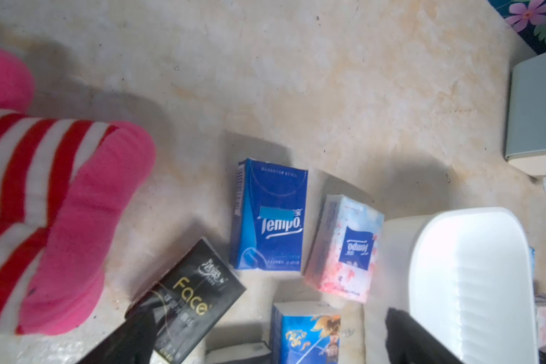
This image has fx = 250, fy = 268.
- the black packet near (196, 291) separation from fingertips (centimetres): 8.4
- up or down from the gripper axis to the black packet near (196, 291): down
